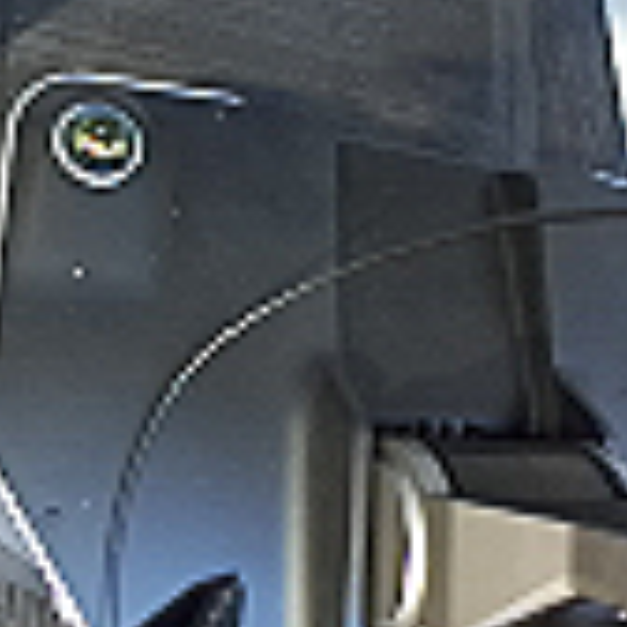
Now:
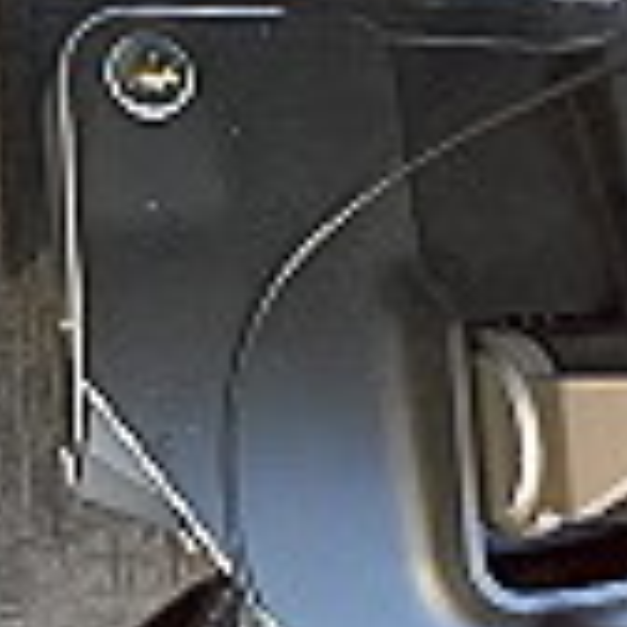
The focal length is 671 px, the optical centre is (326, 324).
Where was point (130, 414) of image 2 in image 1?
[18, 481]
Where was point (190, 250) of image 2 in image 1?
[110, 321]
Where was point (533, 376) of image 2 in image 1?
[428, 494]
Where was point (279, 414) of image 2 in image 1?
[175, 498]
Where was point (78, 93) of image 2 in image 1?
[25, 149]
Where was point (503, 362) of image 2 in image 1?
[402, 472]
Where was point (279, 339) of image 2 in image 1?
[187, 421]
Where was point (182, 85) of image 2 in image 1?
[129, 159]
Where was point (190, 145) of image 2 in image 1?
[127, 217]
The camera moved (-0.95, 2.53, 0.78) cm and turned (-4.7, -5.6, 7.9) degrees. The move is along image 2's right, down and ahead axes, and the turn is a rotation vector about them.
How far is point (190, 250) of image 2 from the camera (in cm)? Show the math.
Same point in image 1: (110, 321)
Lens distortion: small
Without the rotation = (110, 321) rotated by (4.7, 5.6, -7.9) degrees = (178, 291)
Parallax in y = 291 - 250 = 41 px
Pixels from centre = 291 - 324 = -33 px
Depth = (focal length × move down - pixels from centre × move ahead) / parallax = (671 × 2.53 - (-33) × 0.78) / 41 = (1697.63 - (-25.74)) / 41 = 1723.37 / 41 = 42.0 cm
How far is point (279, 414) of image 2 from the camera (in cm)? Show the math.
Same point in image 1: (175, 498)
Lens distortion: small
Without the rotation = (175, 498) rotated by (4.7, 5.6, -7.9) degrees = (265, 452)
Parallax in y = 452 - 414 = 38 px
Pixels from centre = 452 - 324 = 128 px
Depth = (focal length × move down - pixels from centre × move ahead) / parallax = (671 × 2.53 - 128 × 0.78) / 38 = (1697.63 - 99.84) / 38 = 1597.79 / 38 = 42.0 cm
